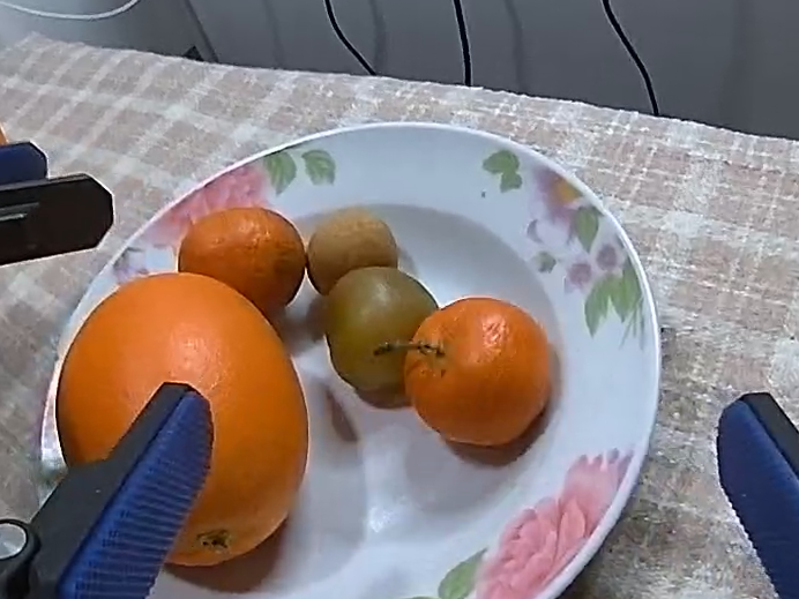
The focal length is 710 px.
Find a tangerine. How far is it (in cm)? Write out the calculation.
Location: (477, 364)
Opposite edges: (478, 297), (478, 446)
Span in the image = 446 − 297 = 149 px
Actual span ≈ 3.7 cm
Distance = focal length × actual span ÷ span in the image = 710 × 3.7 ÷ 149 = 17.6 cm
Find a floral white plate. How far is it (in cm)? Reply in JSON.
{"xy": [419, 552], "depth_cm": 15.9}
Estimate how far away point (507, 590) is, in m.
0.132
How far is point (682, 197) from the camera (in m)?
0.235
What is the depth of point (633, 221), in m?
0.233
